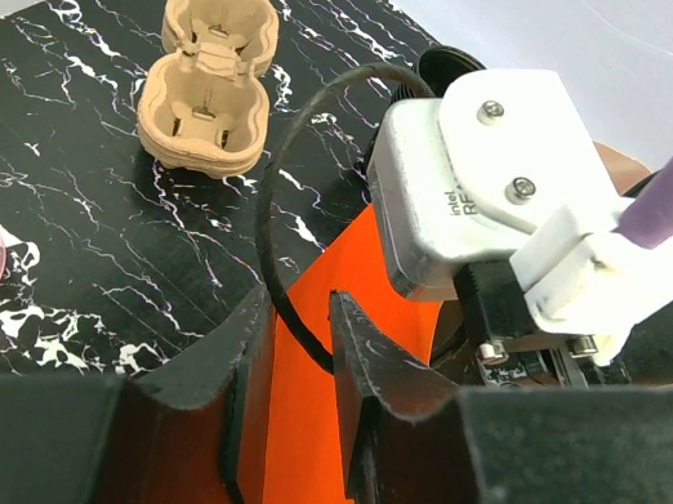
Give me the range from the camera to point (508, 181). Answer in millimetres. ~101 mm
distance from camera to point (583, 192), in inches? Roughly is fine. ~4 in
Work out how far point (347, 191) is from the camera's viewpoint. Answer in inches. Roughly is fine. ~21 in
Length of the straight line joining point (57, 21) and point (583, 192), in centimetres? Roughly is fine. ~53 cm
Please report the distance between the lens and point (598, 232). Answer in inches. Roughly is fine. ~3 in
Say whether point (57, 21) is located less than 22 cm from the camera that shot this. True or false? False
